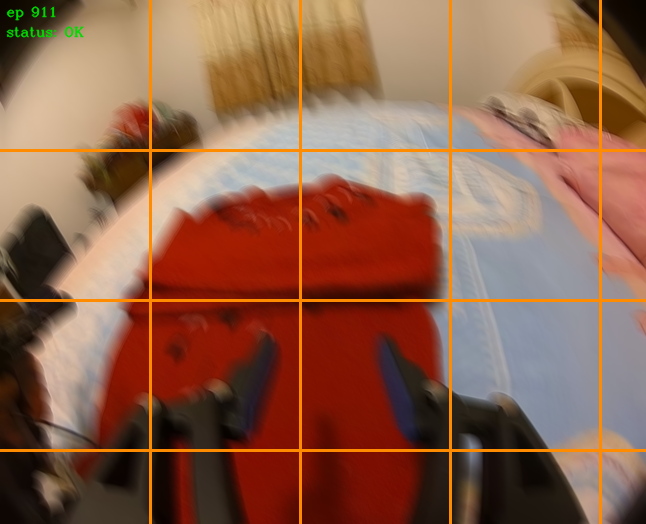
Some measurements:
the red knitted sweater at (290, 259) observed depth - 0.265 meters
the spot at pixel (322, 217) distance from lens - 0.333 meters
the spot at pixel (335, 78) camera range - 1.560 meters
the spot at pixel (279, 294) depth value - 0.233 meters
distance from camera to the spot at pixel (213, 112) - 1.846 meters
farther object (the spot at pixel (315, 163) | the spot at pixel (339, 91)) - the spot at pixel (339, 91)
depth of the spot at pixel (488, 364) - 0.145 meters
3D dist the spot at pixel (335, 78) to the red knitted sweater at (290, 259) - 2.079 meters
